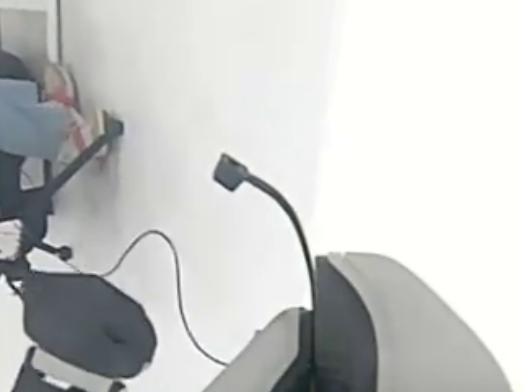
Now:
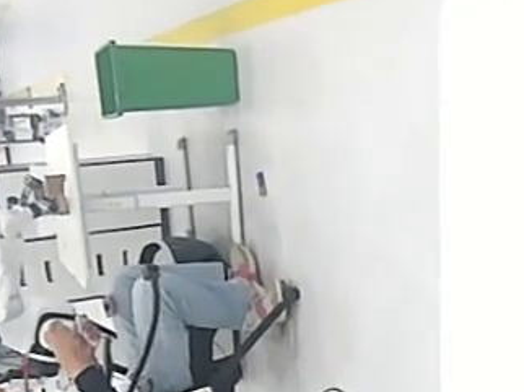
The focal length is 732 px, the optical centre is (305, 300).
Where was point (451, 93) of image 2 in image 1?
out of view
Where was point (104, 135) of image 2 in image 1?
out of view
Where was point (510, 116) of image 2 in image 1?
out of view
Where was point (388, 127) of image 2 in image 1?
out of view
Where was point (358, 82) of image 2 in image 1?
out of view
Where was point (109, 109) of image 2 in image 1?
out of view
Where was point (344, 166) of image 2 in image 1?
out of view
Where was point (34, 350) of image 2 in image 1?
out of view
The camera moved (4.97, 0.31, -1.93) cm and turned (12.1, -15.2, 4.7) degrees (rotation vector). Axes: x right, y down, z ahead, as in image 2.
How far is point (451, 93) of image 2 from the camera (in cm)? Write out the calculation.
Same point in image 1: out of view, so can't triangulate
Depth by eye ≈ 47.8 cm
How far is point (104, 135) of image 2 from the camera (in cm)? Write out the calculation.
Same point in image 1: out of view, so can't triangulate
Depth by eye ≈ 448.7 cm
